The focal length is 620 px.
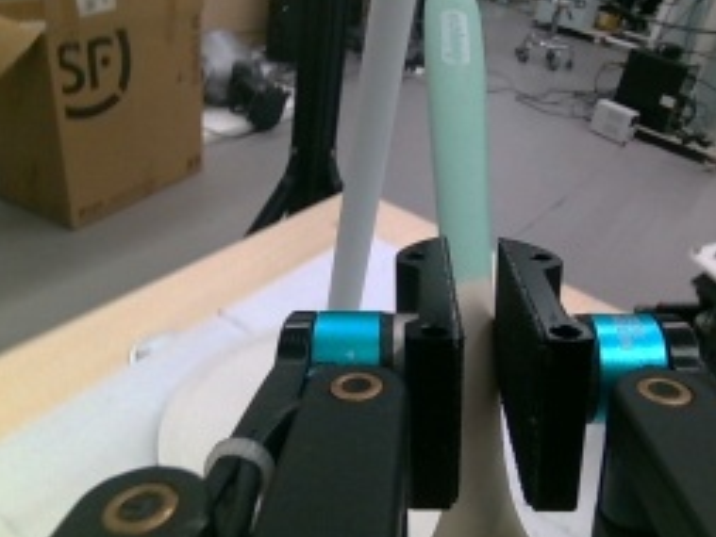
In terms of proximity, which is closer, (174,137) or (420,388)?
(420,388)

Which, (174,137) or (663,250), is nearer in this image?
(174,137)

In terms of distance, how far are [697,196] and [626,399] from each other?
2.93m

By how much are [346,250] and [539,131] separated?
292.6 cm

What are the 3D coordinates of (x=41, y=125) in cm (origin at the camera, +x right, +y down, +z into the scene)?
(-77.7, -35.4, 158.1)

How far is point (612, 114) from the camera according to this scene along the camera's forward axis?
301.9 cm

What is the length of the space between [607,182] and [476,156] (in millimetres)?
2659

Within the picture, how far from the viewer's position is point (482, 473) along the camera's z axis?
94mm

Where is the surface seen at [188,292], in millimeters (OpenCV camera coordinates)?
(-146, 21, 548)

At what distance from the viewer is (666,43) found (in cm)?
306.7

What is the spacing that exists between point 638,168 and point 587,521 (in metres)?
2.73

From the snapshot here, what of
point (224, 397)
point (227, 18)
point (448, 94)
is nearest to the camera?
point (448, 94)

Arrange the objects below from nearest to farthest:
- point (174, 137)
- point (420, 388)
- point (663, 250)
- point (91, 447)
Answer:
point (420, 388) < point (91, 447) < point (174, 137) < point (663, 250)

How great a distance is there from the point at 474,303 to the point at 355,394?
0.162ft

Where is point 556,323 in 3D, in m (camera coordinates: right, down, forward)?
(0.026, 0.007, 0.078)

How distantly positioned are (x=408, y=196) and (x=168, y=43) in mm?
926

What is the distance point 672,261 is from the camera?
2.04 meters

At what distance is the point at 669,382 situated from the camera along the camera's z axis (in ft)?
0.22

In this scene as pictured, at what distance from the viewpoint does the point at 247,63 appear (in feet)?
8.07

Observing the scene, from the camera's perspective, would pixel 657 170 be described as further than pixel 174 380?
Yes

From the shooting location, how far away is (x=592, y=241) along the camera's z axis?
6.886 feet

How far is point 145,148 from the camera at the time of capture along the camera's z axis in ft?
6.02

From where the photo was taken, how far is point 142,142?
5.936ft
